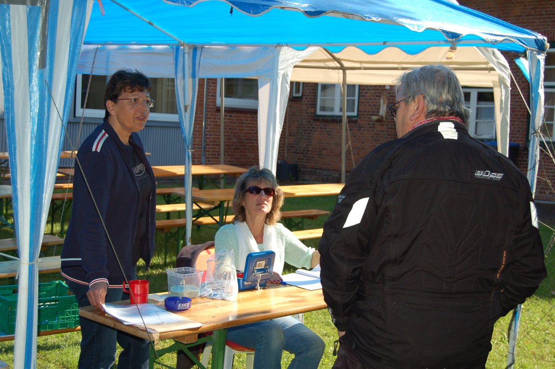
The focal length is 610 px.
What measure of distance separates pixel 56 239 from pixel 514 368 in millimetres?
4037

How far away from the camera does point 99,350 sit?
2.96 m

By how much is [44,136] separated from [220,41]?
12.0 ft

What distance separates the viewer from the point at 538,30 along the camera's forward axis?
13.0m

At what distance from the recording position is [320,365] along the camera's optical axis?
445 centimetres

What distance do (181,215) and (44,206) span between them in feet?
24.8

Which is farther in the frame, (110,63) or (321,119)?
(321,119)

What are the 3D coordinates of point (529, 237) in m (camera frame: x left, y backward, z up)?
(-0.95, -2.31, -0.20)

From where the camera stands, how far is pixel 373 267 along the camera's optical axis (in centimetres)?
213

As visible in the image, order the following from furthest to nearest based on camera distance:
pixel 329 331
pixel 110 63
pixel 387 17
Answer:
pixel 110 63, pixel 329 331, pixel 387 17

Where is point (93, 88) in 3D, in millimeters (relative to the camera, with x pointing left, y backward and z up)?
(4086, -13562, 2138)

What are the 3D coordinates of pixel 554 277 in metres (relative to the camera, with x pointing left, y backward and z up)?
(-3.19, -7.04, -1.07)

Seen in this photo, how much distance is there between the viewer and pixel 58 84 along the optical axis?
2508 millimetres

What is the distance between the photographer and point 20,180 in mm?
2436

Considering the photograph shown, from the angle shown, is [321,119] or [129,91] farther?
[321,119]

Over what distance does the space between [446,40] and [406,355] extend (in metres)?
3.43

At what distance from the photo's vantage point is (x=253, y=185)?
3.75 m

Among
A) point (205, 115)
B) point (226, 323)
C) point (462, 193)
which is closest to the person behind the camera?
point (462, 193)

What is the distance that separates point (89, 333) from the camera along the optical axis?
2.94 metres

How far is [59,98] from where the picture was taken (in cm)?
253

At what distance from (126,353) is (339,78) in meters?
7.31

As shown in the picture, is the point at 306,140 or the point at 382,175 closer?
the point at 382,175

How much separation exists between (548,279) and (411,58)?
3.31m
